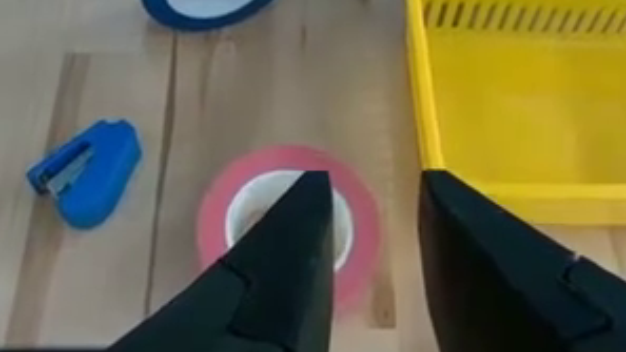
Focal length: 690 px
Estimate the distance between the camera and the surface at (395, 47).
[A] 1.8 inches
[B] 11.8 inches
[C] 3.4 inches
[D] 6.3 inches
[B]
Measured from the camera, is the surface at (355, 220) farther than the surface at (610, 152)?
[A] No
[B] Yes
[A]
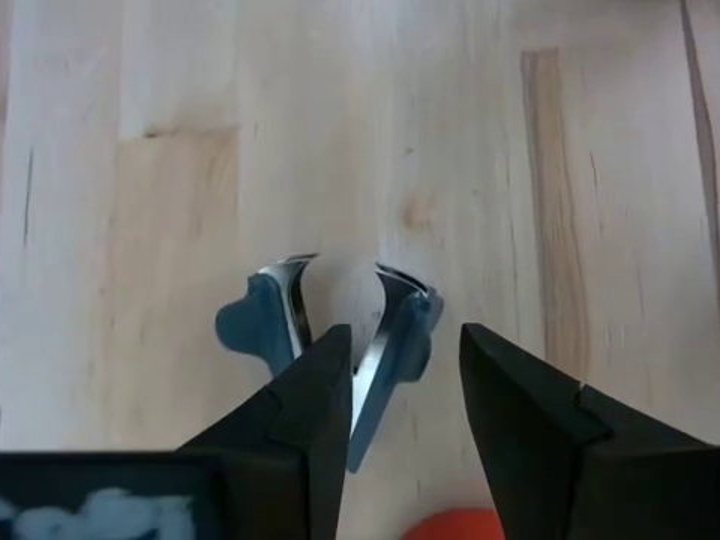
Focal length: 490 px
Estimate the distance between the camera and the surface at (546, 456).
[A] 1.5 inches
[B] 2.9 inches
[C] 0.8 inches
[B]
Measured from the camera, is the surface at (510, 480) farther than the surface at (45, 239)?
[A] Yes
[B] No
[B]
